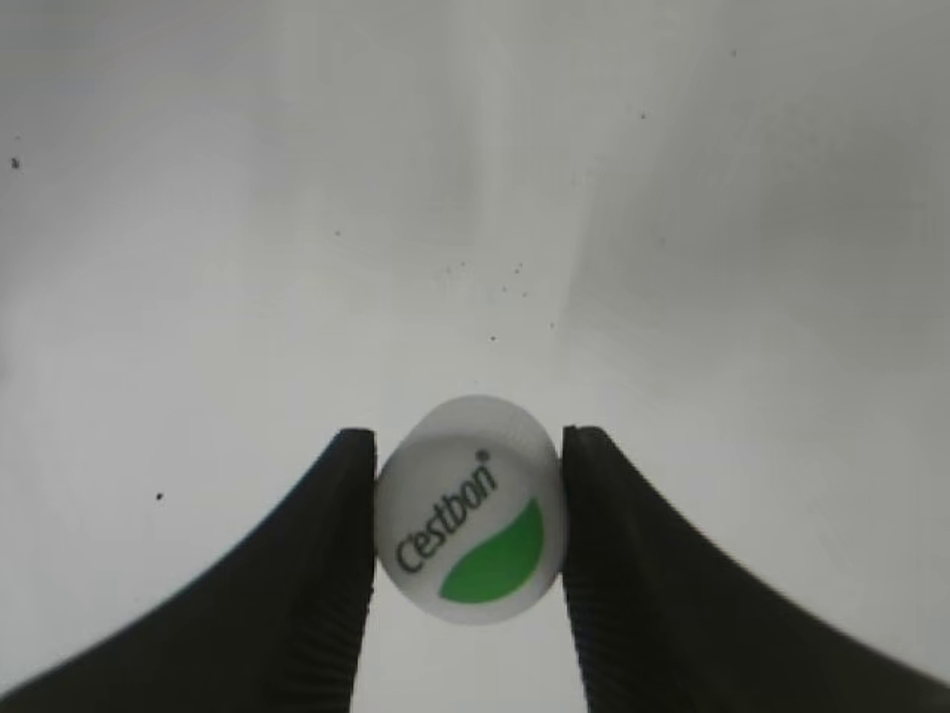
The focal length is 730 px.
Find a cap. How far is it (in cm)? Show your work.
Location: (471, 507)
Edges: (374, 510), (564, 510)
Size in pixels = 564 - 374 = 190 px
Physical size ≈ 2.8 cm
Depth = focal length · physical size / size in pixels = 730 · 2.8 / 190 = 10.8 cm
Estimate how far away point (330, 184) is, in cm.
15.4
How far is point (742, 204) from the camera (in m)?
0.148
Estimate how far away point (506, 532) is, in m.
0.104
